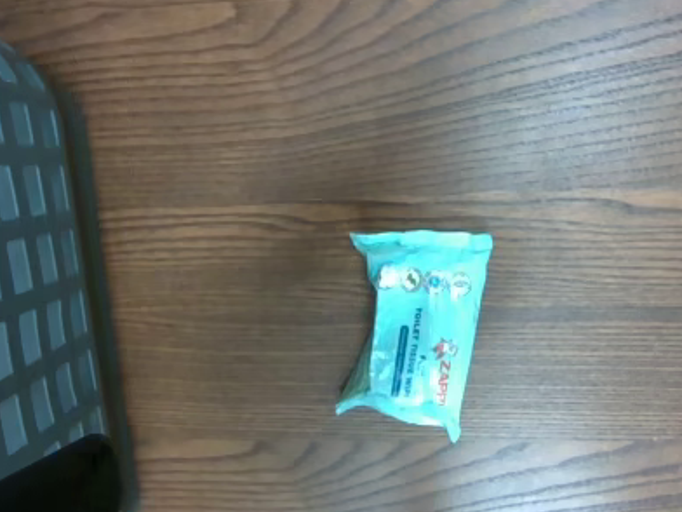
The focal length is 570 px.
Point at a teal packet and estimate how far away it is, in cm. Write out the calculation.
Location: (427, 265)
Opposite edges: (405, 421), (422, 230)
Apparent span = sqrt((422 - 405)^2 + (421 - 230)^2) = 192 px
Real span ≈ 11.8 cm
Depth = focal length * real span / apparent span = 570 * 11.8 / 192 = 35.0 cm
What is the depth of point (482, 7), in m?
0.327
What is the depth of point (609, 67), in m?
0.327
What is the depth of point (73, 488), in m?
0.079
